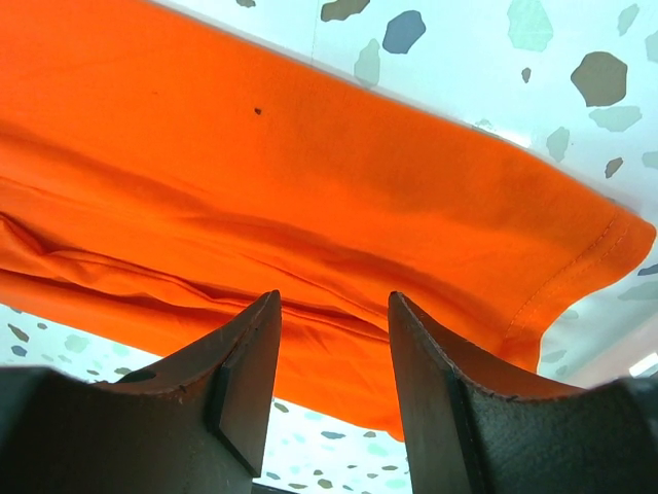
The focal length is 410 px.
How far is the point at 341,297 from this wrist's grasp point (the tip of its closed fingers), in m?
0.064

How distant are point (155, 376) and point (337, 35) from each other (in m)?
0.129

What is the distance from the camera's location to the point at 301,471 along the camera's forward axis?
36.3 centimetres

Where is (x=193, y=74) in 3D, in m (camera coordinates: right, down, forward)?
(-0.057, -0.071, 0.159)

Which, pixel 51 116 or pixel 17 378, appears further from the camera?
pixel 51 116

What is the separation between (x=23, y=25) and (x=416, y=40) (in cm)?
15.4

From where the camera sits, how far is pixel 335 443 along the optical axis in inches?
12.68

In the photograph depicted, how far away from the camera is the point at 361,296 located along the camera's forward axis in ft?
0.692

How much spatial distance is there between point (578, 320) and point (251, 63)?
198 mm

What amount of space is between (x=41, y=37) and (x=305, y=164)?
0.116 meters

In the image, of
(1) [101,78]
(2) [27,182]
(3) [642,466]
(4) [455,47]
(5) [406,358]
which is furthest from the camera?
(2) [27,182]

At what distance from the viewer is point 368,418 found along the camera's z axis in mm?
274

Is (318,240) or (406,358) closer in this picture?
(406,358)

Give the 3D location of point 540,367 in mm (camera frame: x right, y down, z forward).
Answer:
(117, 66, 232)

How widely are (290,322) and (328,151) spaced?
0.342ft

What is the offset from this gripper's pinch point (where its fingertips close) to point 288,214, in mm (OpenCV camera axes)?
(-22, -36, 43)

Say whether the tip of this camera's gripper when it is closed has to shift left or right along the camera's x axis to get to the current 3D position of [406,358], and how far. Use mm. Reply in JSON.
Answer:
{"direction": "right", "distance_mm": 21}

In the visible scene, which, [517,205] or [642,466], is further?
[517,205]

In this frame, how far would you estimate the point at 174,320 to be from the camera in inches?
9.19

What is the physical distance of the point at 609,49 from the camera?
135 mm

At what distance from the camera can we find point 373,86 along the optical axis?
15.4cm

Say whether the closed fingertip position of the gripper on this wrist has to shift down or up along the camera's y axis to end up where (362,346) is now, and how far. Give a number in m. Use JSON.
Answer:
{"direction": "down", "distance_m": 0.035}

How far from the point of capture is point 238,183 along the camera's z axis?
0.611 ft

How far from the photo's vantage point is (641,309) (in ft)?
0.644

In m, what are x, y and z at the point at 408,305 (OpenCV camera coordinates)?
(0.022, 0.016, 0.127)

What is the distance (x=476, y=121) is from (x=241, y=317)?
0.375 feet

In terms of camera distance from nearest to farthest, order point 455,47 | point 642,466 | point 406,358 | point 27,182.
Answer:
1. point 642,466
2. point 406,358
3. point 455,47
4. point 27,182
